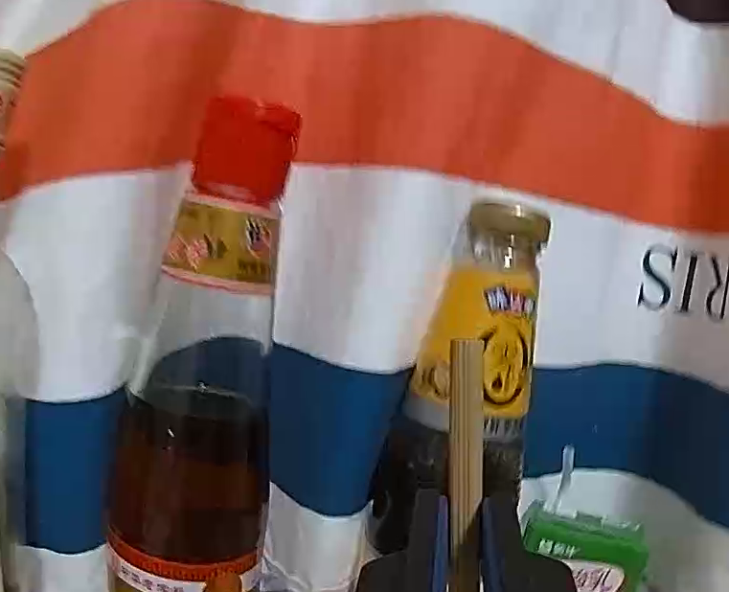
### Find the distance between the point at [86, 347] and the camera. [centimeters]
19.2

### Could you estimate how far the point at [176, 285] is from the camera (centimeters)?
18.9

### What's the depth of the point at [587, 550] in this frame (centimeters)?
25.0

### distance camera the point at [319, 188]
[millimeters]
233

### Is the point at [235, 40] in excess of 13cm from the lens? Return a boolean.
True

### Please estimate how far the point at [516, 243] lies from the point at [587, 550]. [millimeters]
155

